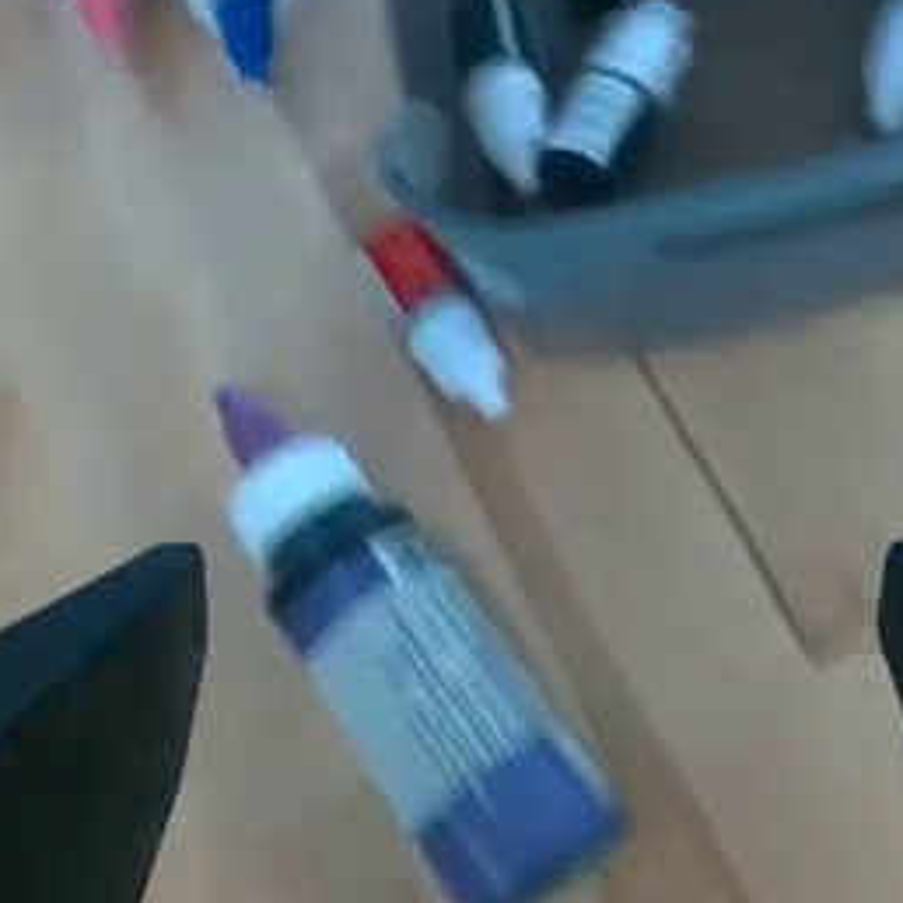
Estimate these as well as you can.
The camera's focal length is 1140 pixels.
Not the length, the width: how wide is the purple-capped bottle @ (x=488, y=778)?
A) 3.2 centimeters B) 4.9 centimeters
A

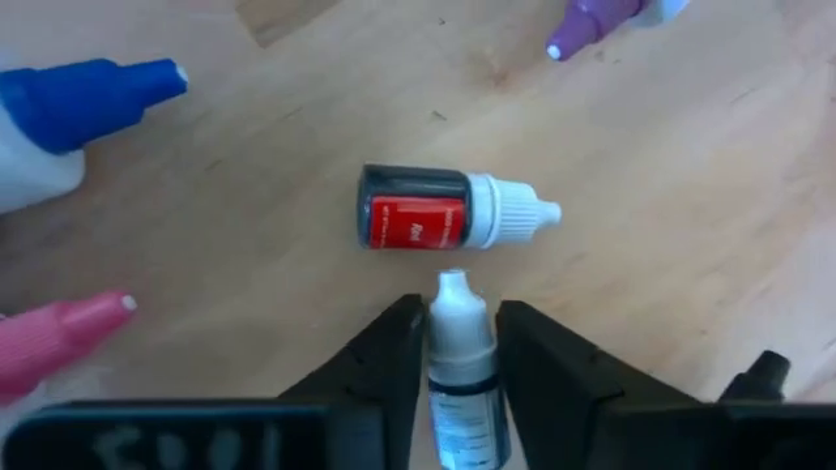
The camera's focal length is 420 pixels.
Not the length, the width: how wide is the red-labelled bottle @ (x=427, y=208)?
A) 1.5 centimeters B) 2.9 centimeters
A

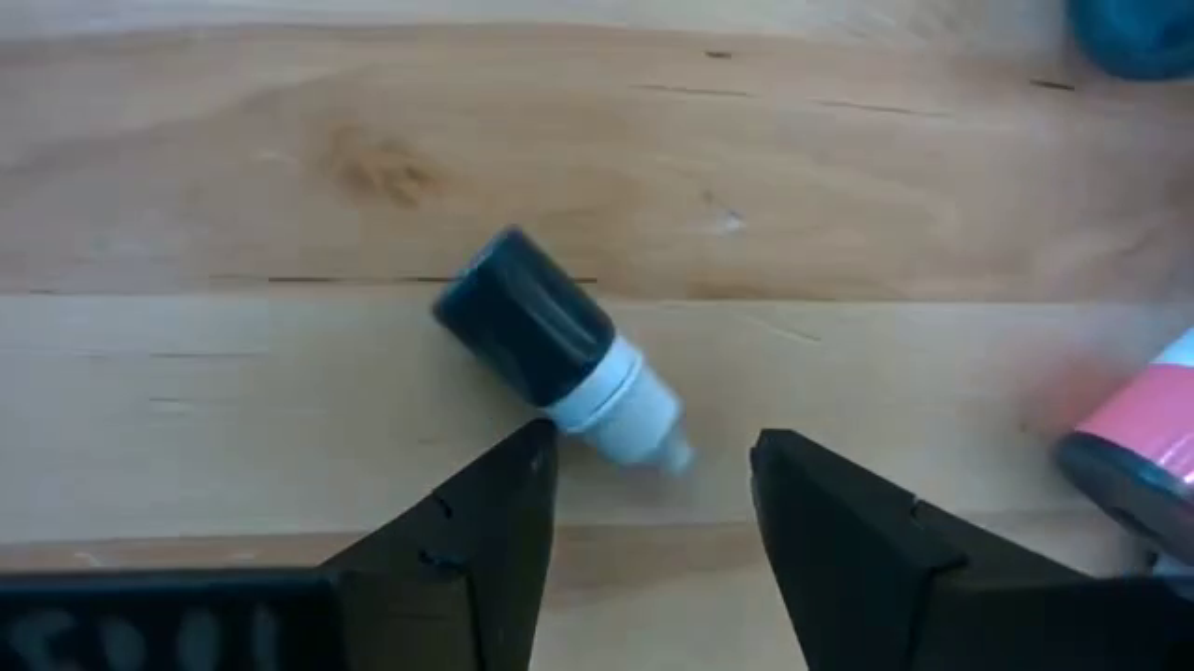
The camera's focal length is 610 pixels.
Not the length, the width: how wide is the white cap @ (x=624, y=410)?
1.5 centimeters

